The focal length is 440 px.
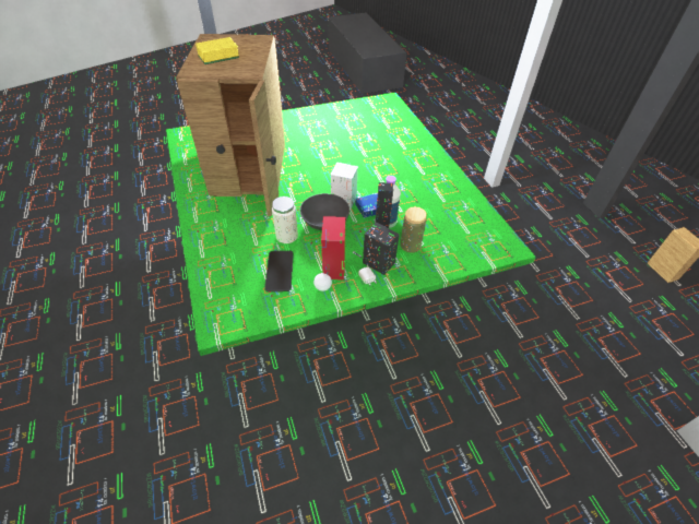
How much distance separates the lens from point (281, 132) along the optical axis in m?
1.648

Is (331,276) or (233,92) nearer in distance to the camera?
(331,276)

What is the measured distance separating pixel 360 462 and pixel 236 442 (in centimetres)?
47.9

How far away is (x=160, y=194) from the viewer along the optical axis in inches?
104.38

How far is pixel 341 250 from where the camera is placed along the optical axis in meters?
1.216

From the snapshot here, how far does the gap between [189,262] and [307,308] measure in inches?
15.88

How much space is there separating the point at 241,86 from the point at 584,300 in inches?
72.55

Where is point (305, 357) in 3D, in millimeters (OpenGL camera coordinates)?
(-194, -418, -1941)

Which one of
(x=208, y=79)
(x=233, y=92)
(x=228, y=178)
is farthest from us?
(x=233, y=92)

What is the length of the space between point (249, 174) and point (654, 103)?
192.3 centimetres

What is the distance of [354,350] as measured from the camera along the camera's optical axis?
1.967 m

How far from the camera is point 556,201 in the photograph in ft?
8.794

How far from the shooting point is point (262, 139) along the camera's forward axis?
129.1 cm

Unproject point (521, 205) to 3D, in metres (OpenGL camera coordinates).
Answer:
(1.027, 0.336, -2.647)

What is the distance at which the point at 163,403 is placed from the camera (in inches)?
70.48

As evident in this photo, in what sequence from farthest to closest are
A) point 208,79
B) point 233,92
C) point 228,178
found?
point 233,92, point 228,178, point 208,79

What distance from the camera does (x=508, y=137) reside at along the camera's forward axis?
8.164 ft

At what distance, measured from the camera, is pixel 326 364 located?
6.305ft

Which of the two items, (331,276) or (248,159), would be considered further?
(248,159)

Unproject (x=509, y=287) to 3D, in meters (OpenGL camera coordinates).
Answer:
(0.803, -0.129, -2.226)

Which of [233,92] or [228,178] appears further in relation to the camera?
[233,92]

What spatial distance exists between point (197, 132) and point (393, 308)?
3.925ft

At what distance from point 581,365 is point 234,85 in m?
1.827
